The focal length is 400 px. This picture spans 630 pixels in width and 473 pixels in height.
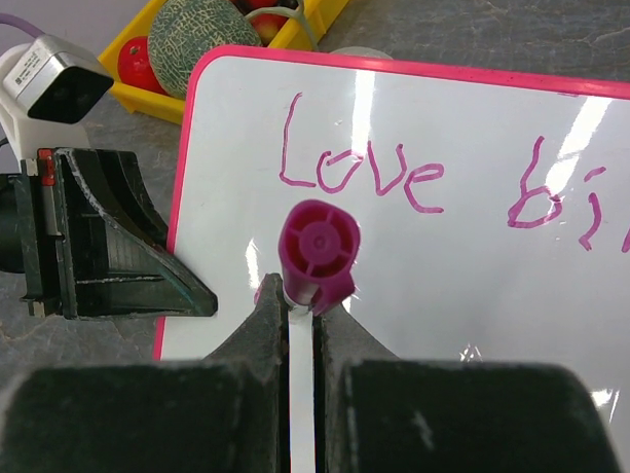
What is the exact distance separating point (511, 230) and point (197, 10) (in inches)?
13.79

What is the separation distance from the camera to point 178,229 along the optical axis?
0.247 metres

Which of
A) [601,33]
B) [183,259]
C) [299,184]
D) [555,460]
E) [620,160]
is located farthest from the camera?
[601,33]

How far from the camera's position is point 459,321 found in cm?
18.3

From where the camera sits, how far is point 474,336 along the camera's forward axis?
7.12 inches

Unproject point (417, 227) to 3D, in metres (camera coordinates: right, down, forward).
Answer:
(0.048, -0.004, 0.188)

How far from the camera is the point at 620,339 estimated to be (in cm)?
15.8

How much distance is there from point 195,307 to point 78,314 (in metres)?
0.067

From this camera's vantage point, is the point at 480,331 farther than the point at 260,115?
No

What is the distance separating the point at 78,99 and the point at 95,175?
5.0 centimetres

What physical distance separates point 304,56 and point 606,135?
5.43 inches

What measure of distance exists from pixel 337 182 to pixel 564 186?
98 millimetres

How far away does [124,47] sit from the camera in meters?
0.467

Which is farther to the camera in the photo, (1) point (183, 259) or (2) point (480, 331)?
(1) point (183, 259)

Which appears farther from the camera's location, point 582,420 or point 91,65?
point 91,65

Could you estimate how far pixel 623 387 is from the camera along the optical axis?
0.521 feet

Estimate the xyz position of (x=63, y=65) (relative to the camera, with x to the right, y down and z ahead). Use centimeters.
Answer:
(-13.4, -9.1, 21.0)

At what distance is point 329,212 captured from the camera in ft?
0.200

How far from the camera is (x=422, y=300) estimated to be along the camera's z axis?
0.621 feet

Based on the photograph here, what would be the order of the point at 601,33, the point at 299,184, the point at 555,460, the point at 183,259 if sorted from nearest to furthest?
the point at 555,460 → the point at 299,184 → the point at 183,259 → the point at 601,33

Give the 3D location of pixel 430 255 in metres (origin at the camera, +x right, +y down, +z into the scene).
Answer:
(0.053, 0.009, 0.187)

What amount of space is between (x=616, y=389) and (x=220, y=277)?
0.642ft

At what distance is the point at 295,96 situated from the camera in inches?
8.16
